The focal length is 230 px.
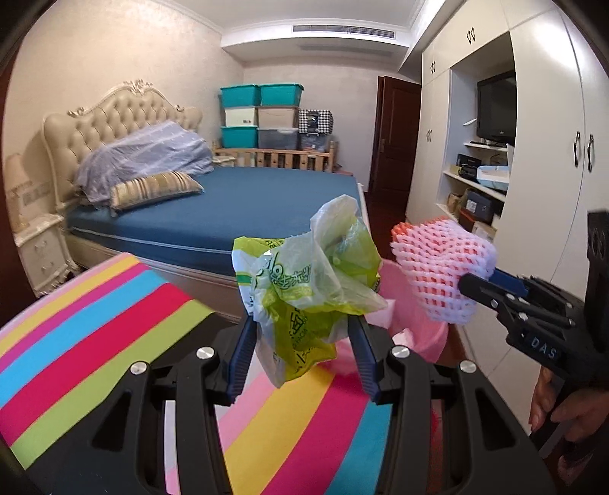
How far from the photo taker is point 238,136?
300.6 centimetres

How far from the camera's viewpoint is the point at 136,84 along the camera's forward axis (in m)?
1.330

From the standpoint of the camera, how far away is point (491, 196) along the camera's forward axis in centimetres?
104.3

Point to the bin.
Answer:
[426, 336]

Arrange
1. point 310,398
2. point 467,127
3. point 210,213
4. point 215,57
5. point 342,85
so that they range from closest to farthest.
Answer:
1. point 310,398
2. point 210,213
3. point 467,127
4. point 215,57
5. point 342,85

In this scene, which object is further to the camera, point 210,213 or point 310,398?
point 210,213

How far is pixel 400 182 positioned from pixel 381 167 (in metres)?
0.399

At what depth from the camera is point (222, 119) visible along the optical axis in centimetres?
305.8

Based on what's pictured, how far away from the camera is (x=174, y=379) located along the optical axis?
6.3cm

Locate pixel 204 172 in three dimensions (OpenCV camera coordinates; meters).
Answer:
(-0.871, -0.688, 1.851)

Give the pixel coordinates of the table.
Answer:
(87,323)

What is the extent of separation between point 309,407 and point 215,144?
3.561m

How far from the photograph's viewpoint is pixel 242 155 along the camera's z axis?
312.2cm

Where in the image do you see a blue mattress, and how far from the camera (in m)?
(235, 206), 1.064 m

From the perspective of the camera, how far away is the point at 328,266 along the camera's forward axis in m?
0.095

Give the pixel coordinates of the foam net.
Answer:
(441, 271)

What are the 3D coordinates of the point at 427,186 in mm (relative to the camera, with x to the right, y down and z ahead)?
(1200, -628, 2006)

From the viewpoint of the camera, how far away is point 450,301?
0.165 m

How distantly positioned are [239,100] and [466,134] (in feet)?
9.391

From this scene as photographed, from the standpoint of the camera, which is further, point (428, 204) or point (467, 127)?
point (428, 204)

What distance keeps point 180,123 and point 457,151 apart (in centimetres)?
280.9
